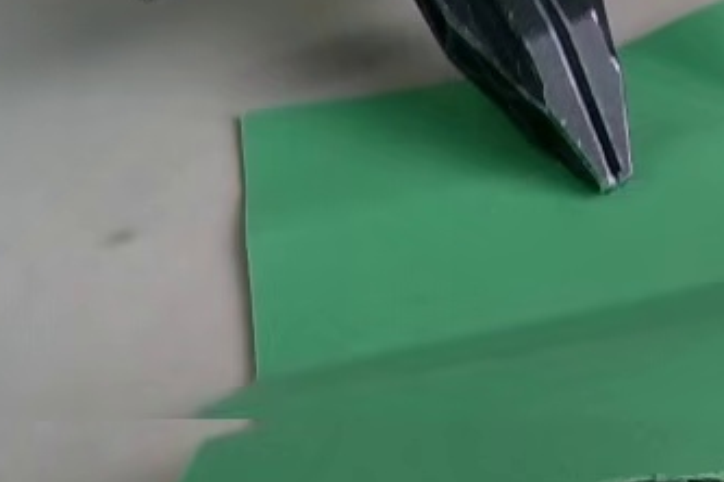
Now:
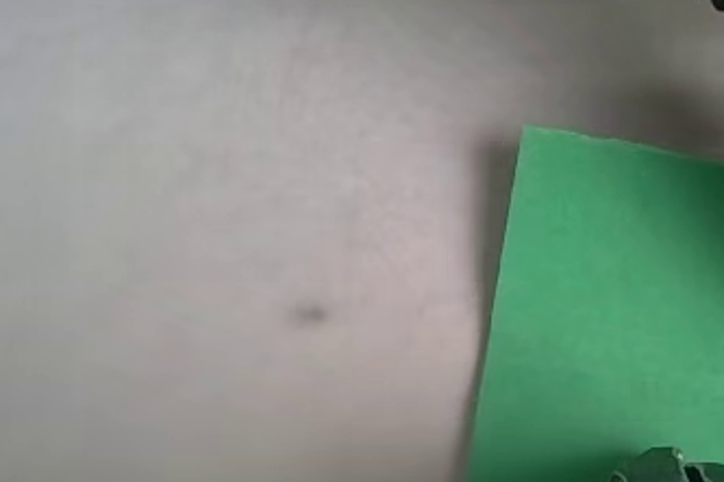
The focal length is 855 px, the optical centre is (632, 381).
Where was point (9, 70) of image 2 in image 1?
out of view
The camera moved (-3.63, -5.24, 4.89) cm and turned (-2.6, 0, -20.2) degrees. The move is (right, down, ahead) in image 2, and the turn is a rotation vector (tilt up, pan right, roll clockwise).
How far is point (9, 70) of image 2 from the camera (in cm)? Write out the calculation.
Match in image 1: out of view, so can't triangulate
Estimated depth ≈ 12.4 cm
